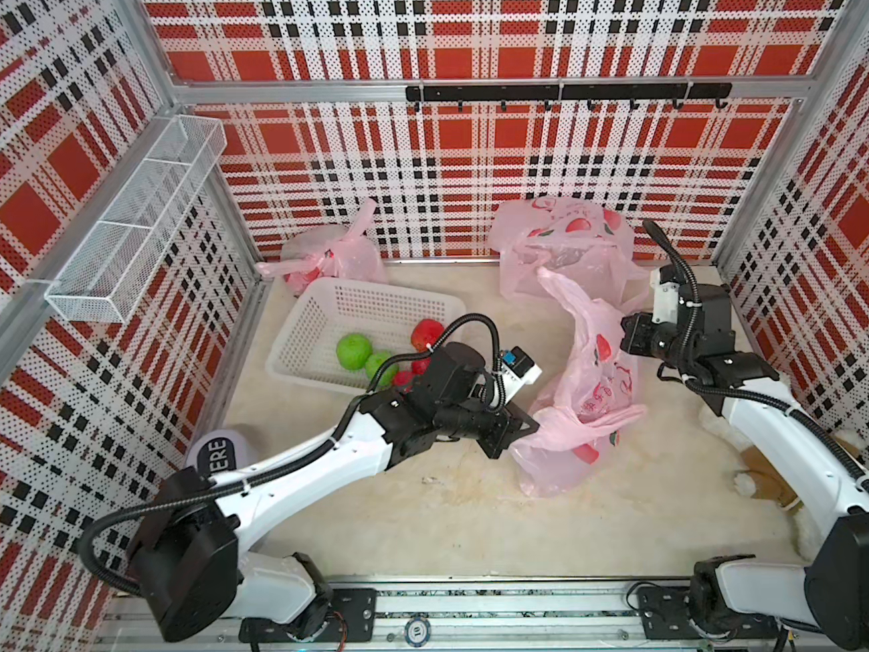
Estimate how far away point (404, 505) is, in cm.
86.4
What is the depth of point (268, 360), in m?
0.936
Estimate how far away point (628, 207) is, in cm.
117.8
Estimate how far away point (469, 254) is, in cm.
127.8
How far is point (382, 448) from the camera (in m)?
0.535
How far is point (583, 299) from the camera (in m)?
0.814
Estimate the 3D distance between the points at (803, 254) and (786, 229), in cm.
7.7
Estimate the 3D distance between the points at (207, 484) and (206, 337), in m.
0.700
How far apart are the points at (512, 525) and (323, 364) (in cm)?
50.5
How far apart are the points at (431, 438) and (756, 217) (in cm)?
94.8
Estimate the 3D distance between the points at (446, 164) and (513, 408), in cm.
60.5
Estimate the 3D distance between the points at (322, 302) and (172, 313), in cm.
28.4
